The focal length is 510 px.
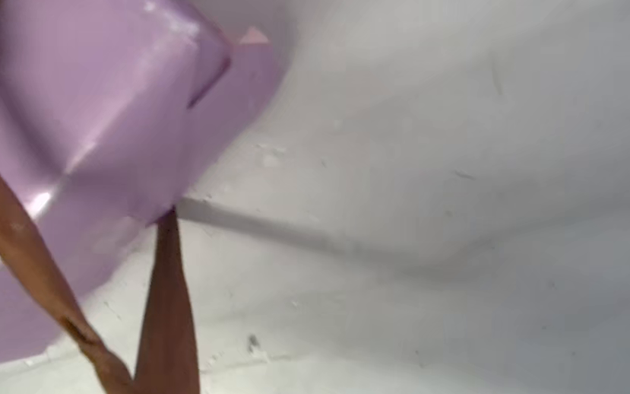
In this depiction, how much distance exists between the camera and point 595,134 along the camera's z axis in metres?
0.184

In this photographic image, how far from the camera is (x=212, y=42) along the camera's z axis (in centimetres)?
12.1

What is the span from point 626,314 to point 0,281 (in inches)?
7.08

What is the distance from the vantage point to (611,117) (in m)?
0.184

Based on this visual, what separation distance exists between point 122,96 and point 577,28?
14.3 centimetres

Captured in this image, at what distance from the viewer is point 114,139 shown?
0.379 ft

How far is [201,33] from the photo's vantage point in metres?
0.115

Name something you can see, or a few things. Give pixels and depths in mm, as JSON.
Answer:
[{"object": "small lilac gift box", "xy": [79, 71], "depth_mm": 111}]

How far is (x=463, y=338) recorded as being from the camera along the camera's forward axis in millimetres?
183

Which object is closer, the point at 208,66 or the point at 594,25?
the point at 208,66

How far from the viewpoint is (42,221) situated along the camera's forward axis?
0.374ft

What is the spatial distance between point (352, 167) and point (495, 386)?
77mm

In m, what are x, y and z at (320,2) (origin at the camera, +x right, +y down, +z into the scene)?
(0.000, -0.064, 0.190)

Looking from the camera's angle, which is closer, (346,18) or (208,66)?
(208,66)

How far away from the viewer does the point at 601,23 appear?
185 mm

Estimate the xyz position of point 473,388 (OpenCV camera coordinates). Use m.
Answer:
(0.047, 0.056, 0.183)

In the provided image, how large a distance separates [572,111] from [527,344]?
0.222 ft
